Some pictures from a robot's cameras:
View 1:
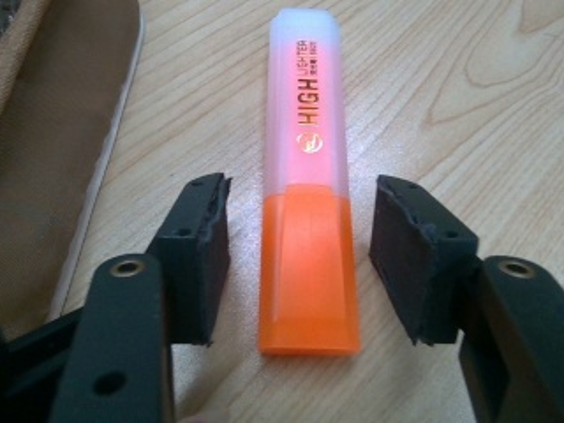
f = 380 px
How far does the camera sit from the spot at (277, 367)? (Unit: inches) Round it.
4 inches

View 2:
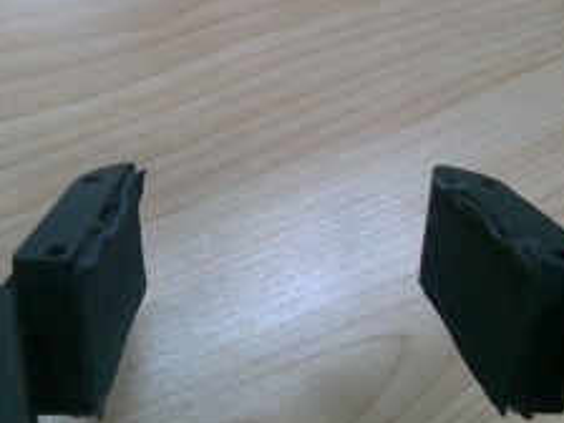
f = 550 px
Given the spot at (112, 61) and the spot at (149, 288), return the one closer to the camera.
The spot at (149, 288)

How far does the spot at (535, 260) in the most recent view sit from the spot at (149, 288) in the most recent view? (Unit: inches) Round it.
3 inches

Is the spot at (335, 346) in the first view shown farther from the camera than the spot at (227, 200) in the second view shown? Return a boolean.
False

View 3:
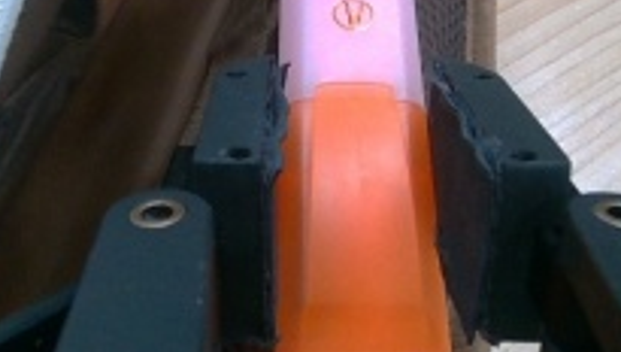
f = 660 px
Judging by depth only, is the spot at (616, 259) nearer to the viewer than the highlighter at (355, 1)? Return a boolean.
True

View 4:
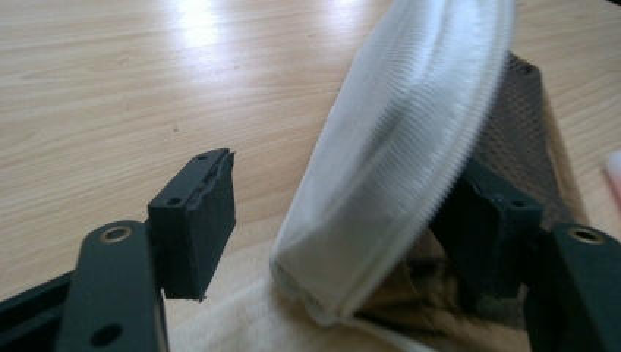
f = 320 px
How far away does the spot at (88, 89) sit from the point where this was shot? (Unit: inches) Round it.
8 inches

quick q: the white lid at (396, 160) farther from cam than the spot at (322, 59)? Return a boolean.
False

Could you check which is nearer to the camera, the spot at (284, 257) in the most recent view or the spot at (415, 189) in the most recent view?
The spot at (415, 189) in the most recent view

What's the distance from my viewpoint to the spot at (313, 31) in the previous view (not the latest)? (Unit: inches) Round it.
4 inches

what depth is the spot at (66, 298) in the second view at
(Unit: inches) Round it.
3 inches

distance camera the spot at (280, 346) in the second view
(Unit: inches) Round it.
5 inches

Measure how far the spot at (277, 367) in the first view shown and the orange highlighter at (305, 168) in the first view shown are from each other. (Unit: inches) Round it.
2 inches

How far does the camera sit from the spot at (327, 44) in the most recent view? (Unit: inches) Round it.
11 inches

